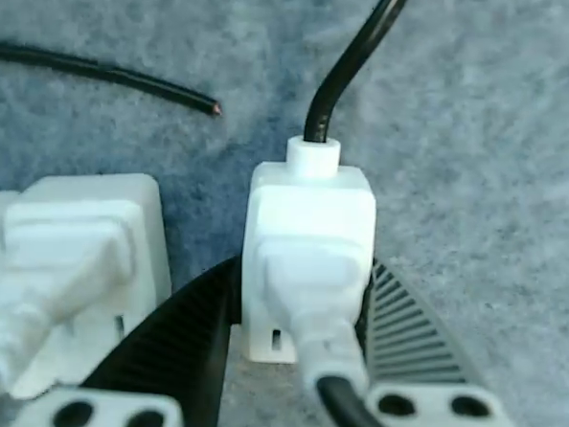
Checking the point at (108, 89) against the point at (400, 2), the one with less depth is the point at (400, 2).
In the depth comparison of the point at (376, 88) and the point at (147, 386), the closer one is the point at (147, 386).
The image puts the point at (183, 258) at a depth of 15cm.
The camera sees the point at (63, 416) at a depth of 7cm.
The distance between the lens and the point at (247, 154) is 14cm.
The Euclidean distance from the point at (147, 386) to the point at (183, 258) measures 7cm.
